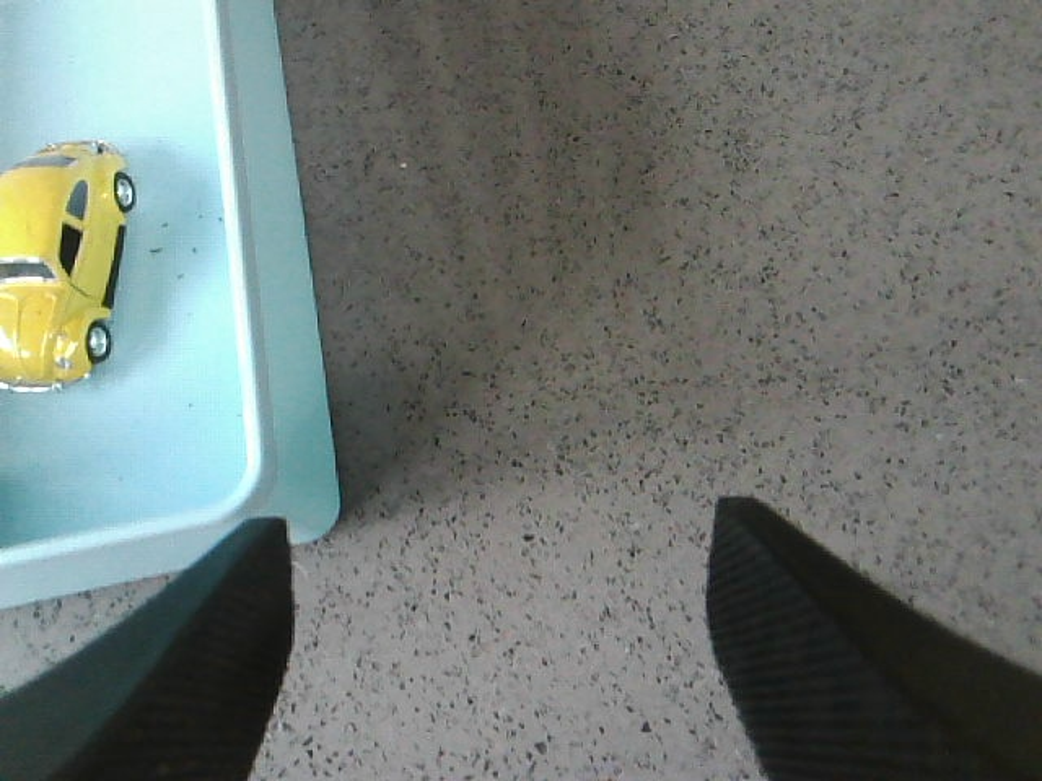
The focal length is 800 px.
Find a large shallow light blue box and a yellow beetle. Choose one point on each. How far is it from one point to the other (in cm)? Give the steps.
Large shallow light blue box: at (192, 435), depth ~ 31.5 cm
Yellow beetle: at (67, 199), depth ~ 31.6 cm
Gap across the image ~ 10.5 cm
Depth gap = 31.6 - 31.5 = 0.1 cm
Distance = sqrt(gap across the image**2 + depth gap**2) = sqrt(10.5**2 + 0.1**2) = 10.5 cm
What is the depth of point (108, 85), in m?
0.378
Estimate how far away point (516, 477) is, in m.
0.300
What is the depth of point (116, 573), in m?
0.261
